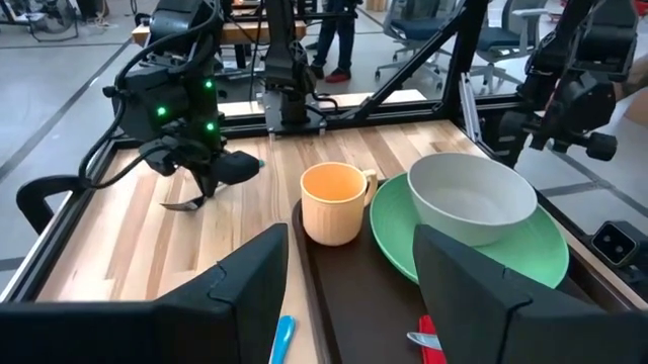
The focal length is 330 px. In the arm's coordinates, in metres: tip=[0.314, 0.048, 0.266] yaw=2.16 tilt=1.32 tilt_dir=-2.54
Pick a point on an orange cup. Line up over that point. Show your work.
Orange cup: pixel (338, 186)
Spot straight below the gripper: below the image
Error right in the image ≈ -0.003 m
Error up in the image ≈ 0.304 m
Image right, in the arm's axes = (cos(yaw), sin(yaw)) = (cos(2.16), sin(2.16)) = (-0.556, 0.831)
Image up, in the arm's axes = (-sin(yaw), cos(yaw)) = (-0.831, -0.556)
Move = error right × image right + error up × image up = -0.003 × (-0.556, 0.831) + 0.304 × (-0.831, -0.556) = (-0.251, -0.172) m
Goal = tip + move = (0.314, 0.048) + (-0.251, -0.172) = (0.063, -0.124) m
Length of the move = √((-0.251)² + (-0.172)²) = 0.304 m
Lined up to begin with (within 0.02 m)? 0.304 ≥ 0.02, so no
